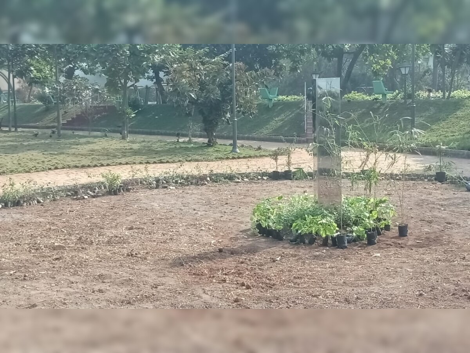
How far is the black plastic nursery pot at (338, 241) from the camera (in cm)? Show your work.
Opposite edges: (331, 241), (347, 241)
True size: about 15.6 cm
Size in pixels = 347 - 331 = 16 px
Focal length: about 590 px
Distance = focal length * true size / size in pixels = 590 * 15.6 / 16 = 575.2 cm
